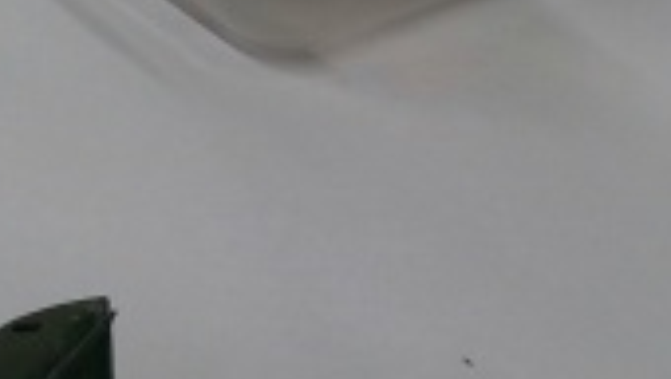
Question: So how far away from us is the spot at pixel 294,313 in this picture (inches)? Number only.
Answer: 7.0

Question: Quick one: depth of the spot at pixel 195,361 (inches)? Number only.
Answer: 6.4

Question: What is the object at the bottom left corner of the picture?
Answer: It is a dark, pointed piece that looks like the tip of a gripper finger.

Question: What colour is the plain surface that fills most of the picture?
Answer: Light grey

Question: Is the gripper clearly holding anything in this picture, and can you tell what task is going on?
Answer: Nothing is clearly being held, and the task can't be told from this view.

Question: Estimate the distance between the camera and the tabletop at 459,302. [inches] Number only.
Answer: 7.4

